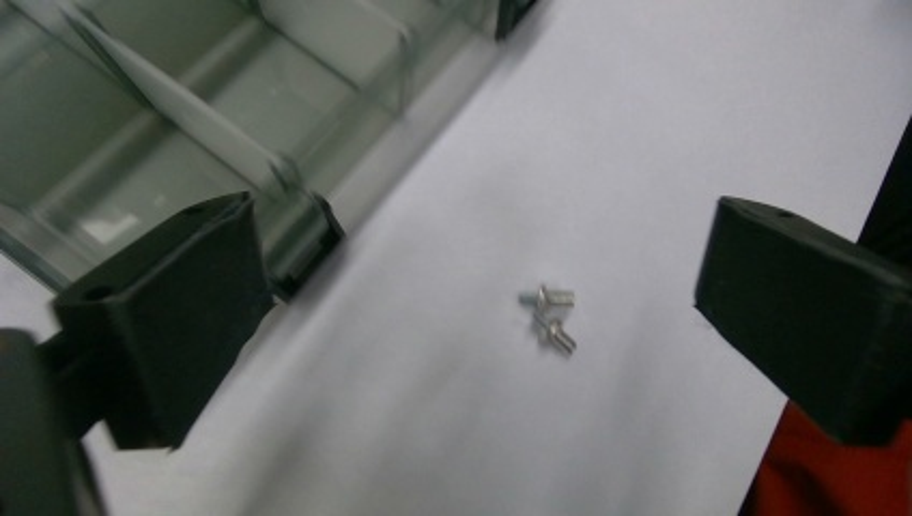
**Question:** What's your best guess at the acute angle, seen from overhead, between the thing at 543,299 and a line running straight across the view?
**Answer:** 1 deg

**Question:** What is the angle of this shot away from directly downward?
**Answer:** 17 deg

